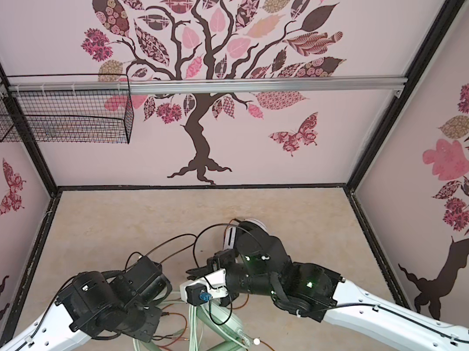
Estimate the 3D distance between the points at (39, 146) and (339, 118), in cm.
103.9
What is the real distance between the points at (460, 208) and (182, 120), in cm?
81.2
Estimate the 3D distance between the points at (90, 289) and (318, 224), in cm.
89.2
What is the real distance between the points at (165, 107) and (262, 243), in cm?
67.6
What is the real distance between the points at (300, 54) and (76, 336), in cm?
91.0
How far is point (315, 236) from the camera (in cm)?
108.5
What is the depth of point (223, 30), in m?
0.838
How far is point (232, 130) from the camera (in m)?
1.100
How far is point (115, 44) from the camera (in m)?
0.858
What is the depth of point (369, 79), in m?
0.938
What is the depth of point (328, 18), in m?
0.823
